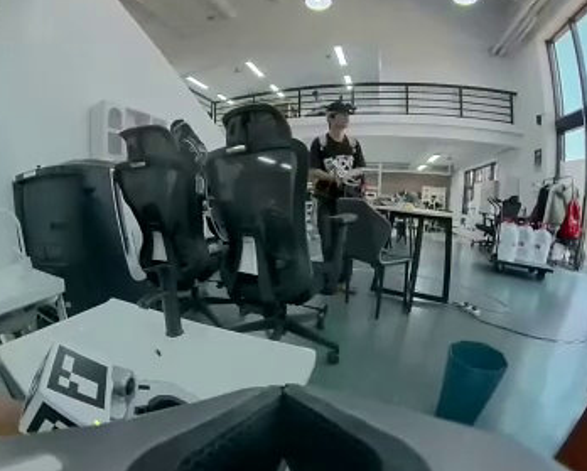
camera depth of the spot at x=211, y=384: 41.2 centimetres.
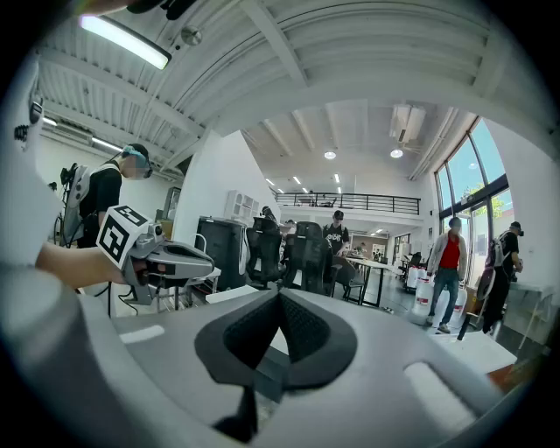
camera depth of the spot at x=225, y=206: 294.5 centimetres.
